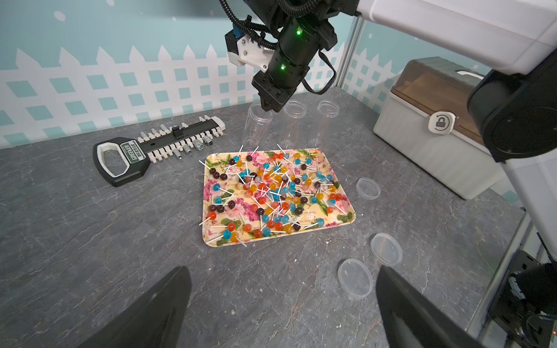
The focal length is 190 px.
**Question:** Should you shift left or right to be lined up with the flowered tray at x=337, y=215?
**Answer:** right

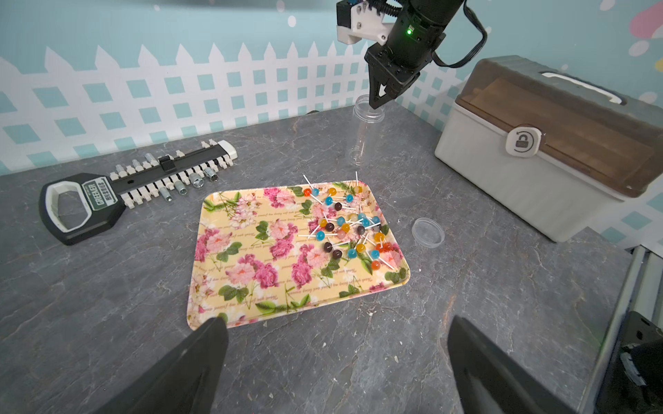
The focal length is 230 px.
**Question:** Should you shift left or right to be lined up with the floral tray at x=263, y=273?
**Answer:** left

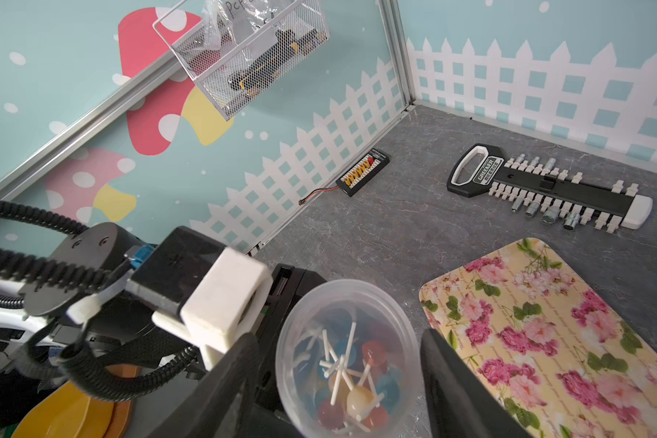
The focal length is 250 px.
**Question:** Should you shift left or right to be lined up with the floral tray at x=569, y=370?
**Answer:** right

